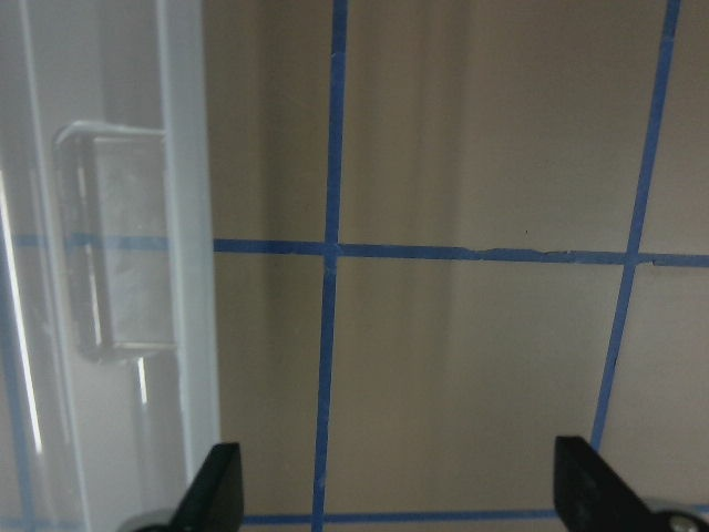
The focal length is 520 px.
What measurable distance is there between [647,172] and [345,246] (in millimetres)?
236

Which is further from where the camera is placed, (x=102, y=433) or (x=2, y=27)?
(x=102, y=433)

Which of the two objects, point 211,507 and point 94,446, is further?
point 94,446

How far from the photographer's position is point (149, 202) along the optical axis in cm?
36.7

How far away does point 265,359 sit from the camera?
0.405 m

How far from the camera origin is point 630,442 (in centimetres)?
45.5

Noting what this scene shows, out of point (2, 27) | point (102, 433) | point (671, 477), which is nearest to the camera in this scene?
point (2, 27)

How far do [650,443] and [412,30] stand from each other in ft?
1.324

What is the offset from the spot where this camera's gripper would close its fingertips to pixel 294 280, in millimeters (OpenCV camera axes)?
(-59, -46, 230)

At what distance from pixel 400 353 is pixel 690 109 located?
11.20 inches

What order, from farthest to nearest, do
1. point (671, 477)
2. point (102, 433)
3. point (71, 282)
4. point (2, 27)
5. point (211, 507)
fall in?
point (671, 477)
point (102, 433)
point (71, 282)
point (2, 27)
point (211, 507)

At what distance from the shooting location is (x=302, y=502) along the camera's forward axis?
0.443 m

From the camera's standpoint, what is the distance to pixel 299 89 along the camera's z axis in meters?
0.354

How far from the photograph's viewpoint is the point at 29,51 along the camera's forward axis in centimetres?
33.4

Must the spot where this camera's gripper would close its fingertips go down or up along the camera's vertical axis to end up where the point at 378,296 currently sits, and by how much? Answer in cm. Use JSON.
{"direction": "up", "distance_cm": 3.4}

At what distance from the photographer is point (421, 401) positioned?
427 mm

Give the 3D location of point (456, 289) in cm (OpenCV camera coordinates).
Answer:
(7.8, 1.9, 40.3)

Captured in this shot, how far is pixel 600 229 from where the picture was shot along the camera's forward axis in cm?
39.9

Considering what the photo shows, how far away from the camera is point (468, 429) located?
437 mm

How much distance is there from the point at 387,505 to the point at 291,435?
0.360 ft

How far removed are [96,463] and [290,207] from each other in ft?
0.866

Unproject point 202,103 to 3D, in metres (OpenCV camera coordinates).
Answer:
(-0.105, -0.110, 0.350)

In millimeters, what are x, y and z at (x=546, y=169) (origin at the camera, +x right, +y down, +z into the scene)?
(141, -72, 383)

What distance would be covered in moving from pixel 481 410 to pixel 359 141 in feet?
0.799

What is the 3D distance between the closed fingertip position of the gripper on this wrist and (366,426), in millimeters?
279

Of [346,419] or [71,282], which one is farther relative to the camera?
[346,419]

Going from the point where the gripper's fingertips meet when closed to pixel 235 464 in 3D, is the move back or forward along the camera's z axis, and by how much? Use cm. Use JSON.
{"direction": "back", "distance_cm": 2.2}
